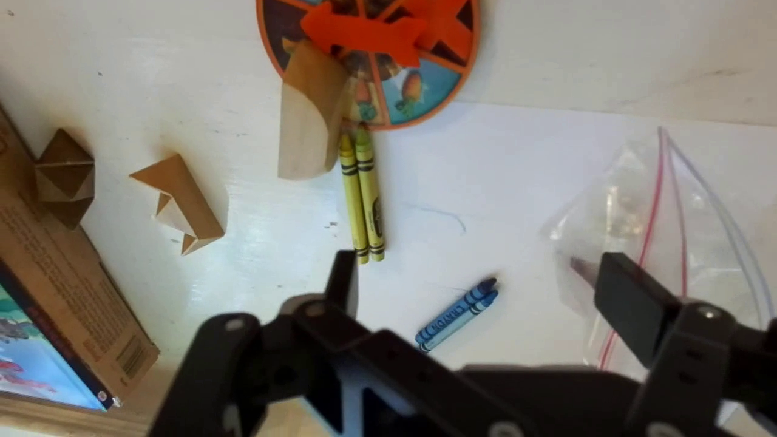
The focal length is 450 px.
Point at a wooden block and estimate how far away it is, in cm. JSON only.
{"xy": [317, 74], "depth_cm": 19.0}
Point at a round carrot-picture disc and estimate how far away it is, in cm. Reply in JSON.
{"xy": [397, 94], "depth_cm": 20.5}
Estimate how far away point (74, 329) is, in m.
0.317
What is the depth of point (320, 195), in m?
0.258
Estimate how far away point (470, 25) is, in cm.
17.9
